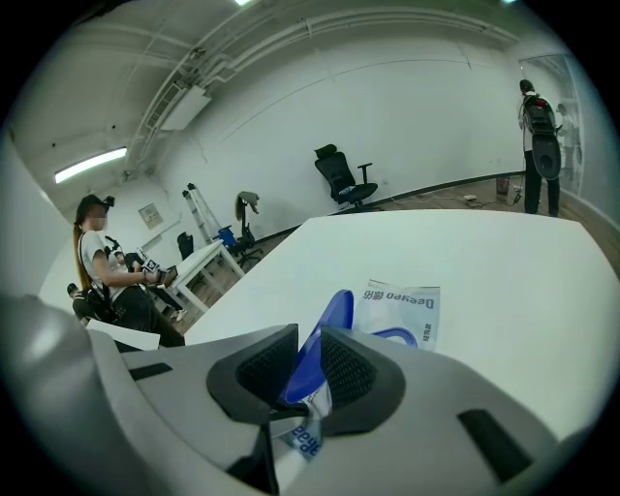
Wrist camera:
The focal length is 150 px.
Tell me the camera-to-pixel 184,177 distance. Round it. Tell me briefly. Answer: Around 227 cm.
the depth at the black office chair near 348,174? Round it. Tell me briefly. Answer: I'd say 192 cm.
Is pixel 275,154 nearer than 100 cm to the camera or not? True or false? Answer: false
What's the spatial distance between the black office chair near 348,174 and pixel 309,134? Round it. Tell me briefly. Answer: About 81 cm, straight-line.
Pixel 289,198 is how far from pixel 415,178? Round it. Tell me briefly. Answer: Best guess: 206 cm.
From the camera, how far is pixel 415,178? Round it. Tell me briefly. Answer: Around 186 cm.
